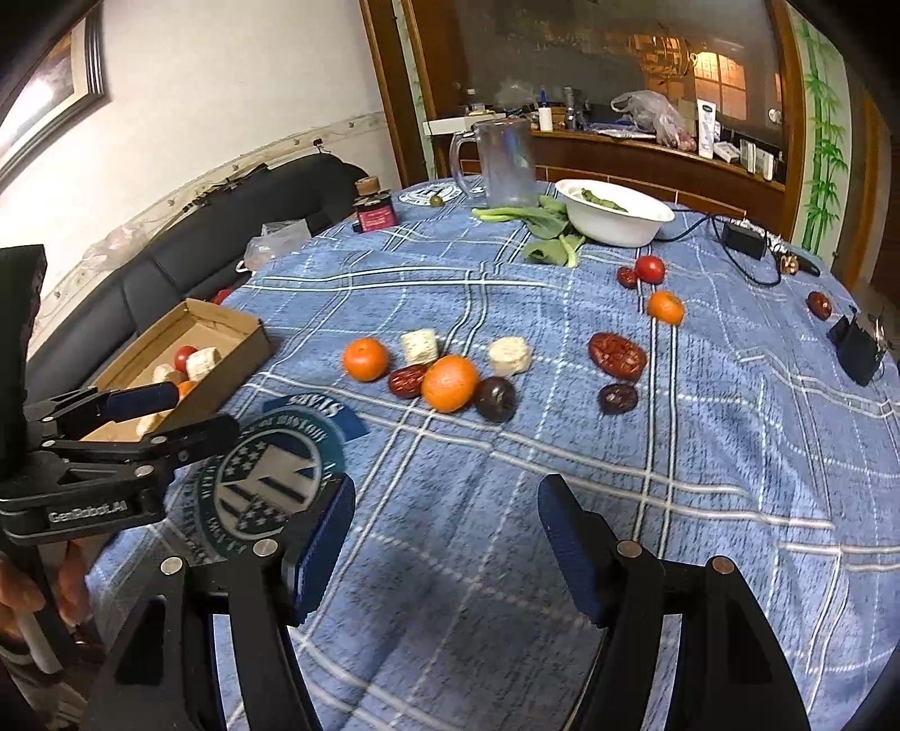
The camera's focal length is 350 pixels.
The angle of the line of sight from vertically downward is 48°.
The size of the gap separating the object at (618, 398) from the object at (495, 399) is 5.3cm.
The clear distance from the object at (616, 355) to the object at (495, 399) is 6.7cm.
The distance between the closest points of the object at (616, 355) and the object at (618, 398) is 1.3cm.
